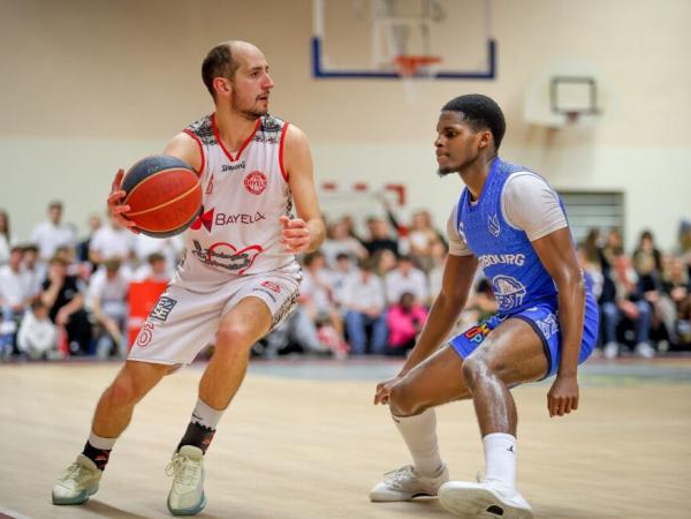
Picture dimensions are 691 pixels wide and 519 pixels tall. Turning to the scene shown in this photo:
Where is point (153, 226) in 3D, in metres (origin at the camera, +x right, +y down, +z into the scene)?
(-0.76, -0.13, 4.64)

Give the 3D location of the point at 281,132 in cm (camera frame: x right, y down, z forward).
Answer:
(-28, -55, 509)

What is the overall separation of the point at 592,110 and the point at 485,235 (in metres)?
16.3

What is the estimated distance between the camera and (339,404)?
942cm

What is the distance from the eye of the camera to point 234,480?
17.8ft

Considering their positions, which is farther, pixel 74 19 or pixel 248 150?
pixel 74 19

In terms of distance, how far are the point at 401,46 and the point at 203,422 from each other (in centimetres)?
1374

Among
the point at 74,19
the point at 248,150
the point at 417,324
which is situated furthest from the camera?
the point at 74,19

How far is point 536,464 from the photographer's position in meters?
5.95

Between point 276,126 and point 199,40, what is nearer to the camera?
point 276,126

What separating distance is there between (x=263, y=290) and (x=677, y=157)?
704 inches

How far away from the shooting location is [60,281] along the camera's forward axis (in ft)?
50.0

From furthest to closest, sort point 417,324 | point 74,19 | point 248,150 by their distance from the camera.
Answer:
point 74,19, point 417,324, point 248,150

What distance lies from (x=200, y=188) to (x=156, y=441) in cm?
268

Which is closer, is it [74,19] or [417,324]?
[417,324]

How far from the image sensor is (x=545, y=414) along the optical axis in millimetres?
8453

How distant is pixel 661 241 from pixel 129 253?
1001 centimetres

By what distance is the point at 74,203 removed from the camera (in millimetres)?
18953

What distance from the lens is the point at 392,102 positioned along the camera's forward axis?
20.2 m

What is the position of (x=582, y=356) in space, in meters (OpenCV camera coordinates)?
(0.94, 0.39, 4.67)

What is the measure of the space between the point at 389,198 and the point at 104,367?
7.72 meters

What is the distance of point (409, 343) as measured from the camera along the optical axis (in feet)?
52.1

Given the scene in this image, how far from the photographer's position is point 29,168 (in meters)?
18.8
